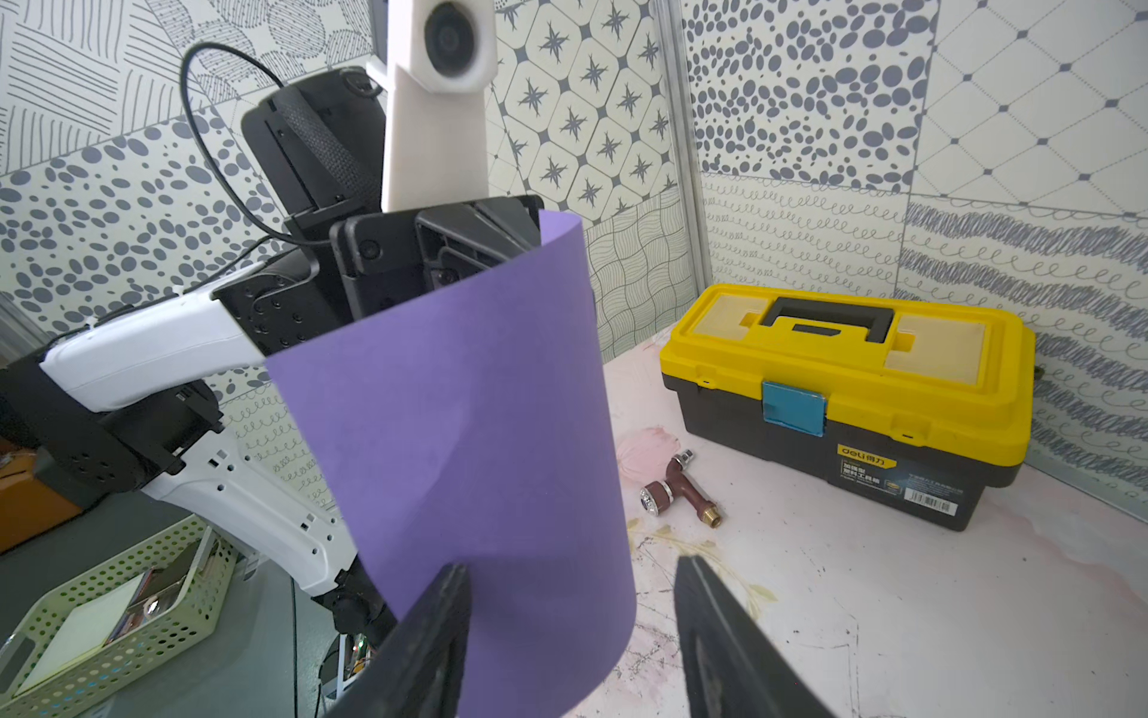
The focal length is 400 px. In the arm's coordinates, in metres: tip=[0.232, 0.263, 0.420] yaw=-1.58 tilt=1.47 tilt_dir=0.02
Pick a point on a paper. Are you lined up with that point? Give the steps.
Paper: at (473, 422)
Spot straight below the gripper: (594, 634)
Error right in the image ≈ -0.011 m
Error up in the image ≈ 0.013 m
Image right, in the arm's axes = (cos(yaw), sin(yaw)) = (cos(-1.58), sin(-1.58)) = (-0.009, -1.000)
Image up, in the arm's axes = (-sin(yaw), cos(yaw)) = (1.000, -0.009)
Move = error right · image right + error up · image up = -0.011 · (-0.009, -1.000) + 0.013 · (1.000, -0.009) = (0.013, 0.011) m
New position = tip + move = (0.232, 0.263) + (0.013, 0.011) = (0.245, 0.274) m
Length of the move = √(0.013² + 0.011²) = 0.017 m
Lined up (within 0.02 m)? 0.017 < 0.02, so yes
